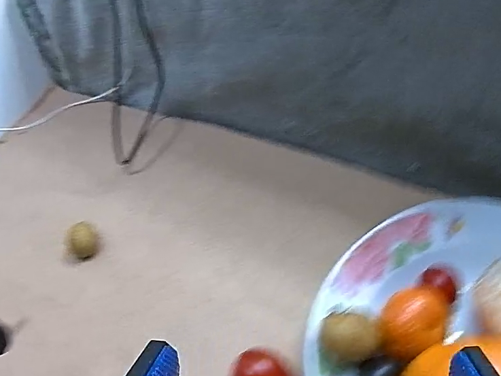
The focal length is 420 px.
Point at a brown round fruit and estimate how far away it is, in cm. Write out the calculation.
Pixel: (350, 337)
Edges: (319, 339), (381, 339)
Span in pixels = 381 - 319 = 62 px
Real span ~ 3.0 cm
Distance = focal length * real span / span in pixels = 420 * 3.0 / 62 = 20.3 cm
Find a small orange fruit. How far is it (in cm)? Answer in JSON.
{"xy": [413, 317], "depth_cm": 19.9}
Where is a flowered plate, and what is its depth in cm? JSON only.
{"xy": [376, 245], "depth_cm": 23.9}
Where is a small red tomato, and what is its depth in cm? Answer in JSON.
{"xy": [440, 281], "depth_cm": 22.3}
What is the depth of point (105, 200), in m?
0.320
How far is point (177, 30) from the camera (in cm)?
29.5
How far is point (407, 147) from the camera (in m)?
0.274
